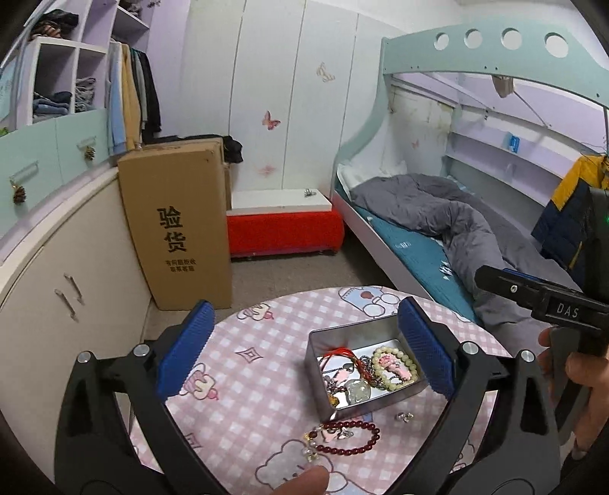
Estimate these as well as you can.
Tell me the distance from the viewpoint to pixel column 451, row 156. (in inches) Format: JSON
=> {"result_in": 71.6}
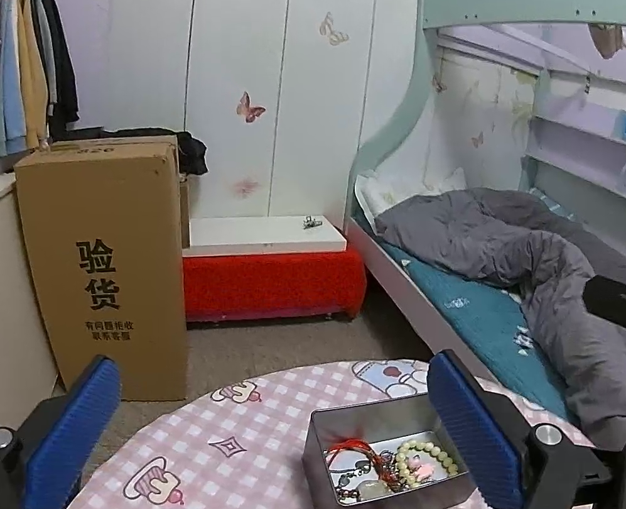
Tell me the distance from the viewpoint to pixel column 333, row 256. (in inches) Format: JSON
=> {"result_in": 61.3}
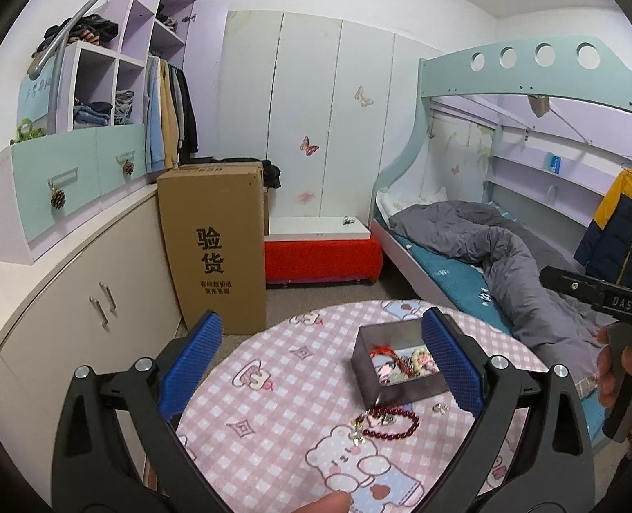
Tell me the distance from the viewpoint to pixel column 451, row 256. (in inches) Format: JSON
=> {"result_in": 48.2}
